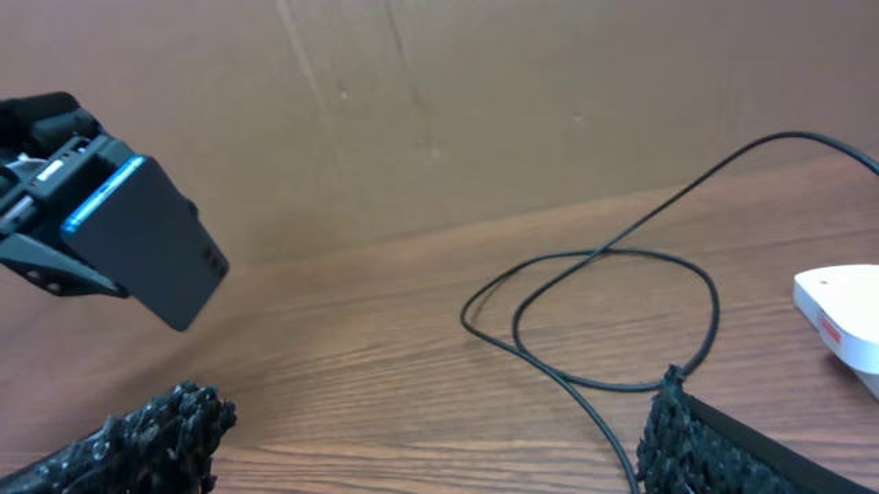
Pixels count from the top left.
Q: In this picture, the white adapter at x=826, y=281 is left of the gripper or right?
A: Right
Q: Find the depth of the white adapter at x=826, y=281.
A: 0.311 meters
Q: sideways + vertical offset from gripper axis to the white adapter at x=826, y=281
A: 0.274 meters right / 0.082 meters down
